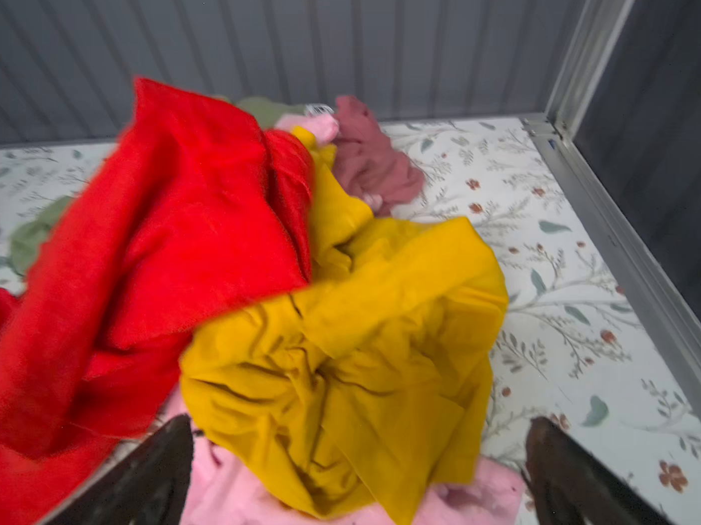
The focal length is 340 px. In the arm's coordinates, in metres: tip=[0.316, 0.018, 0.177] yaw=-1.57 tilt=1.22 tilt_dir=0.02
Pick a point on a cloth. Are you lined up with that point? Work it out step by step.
Cloth: at (336, 381)
Where the gripper would land if it went straight down: (366, 514)
Gap right in the picture ≈ -0.021 m
Gap up in the picture ≈ 0.071 m
Picture right, in the arm's axes = (cos(yaw), sin(yaw)) = (cos(-1.57), sin(-1.57)) = (0.001, -1.000)
Picture up, in the arm's axes = (-sin(yaw), cos(yaw)) = (1.000, 0.001)
Move = gap right × picture right + gap up × picture up = -0.021 × (0.001, -1.000) + 0.071 × (1.000, 0.001) = (0.071, 0.021) m
Target = tip + move = (0.316, 0.018) + (0.071, 0.021) = (0.387, 0.039) m
Length of the move = √(0.071² + 0.021²) = 0.074 m
Lined up (within 0.02 m)? 0.074 ≥ 0.02, so no
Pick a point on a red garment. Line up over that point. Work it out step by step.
Red garment: at (179, 240)
Where the gripper would land if it went straight down: (366, 514)
Gap right in the picture ≈ -0.106 m
Gap up in the picture ≈ 0.109 m
Picture right, in the arm's axes = (cos(yaw), sin(yaw)) = (cos(-1.57), sin(-1.57)) = (0.001, -1.000)
Picture up, in the arm's axes = (-sin(yaw), cos(yaw)) = (1.000, 0.001)
Move = gap right × picture right + gap up × picture up = -0.106 × (0.001, -1.000) + 0.109 × (1.000, 0.001) = (0.109, 0.106) m
Target = tip + move = (0.316, 0.018) + (0.109, 0.106) = (0.425, 0.124) m
Length of the move = √(0.109² + 0.106²) = 0.152 m
Lined up before the move (within 0.02 m)? 0.152 ≥ 0.02, so no
